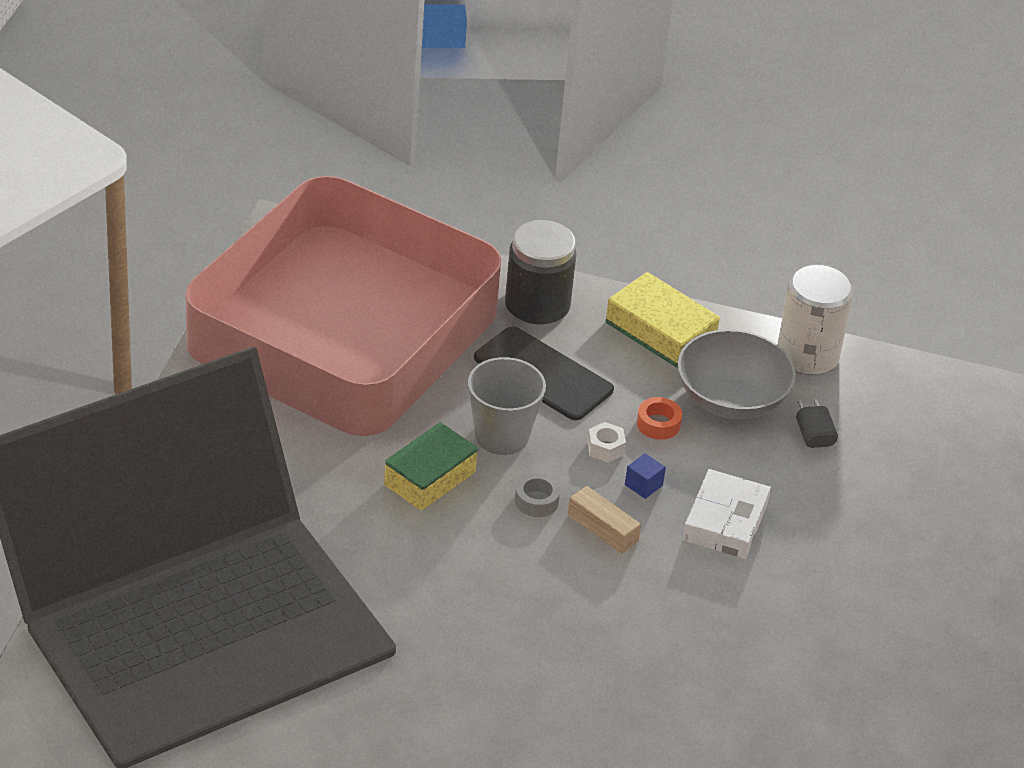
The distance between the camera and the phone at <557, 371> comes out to 10 ft.
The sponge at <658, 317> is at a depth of 10 ft.
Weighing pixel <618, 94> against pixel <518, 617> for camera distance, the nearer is pixel <518, 617>.
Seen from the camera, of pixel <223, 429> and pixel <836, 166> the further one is pixel <836, 166>.
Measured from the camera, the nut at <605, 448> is 9 ft away.
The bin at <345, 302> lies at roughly 10 ft from the camera.
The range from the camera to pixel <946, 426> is 10 ft.
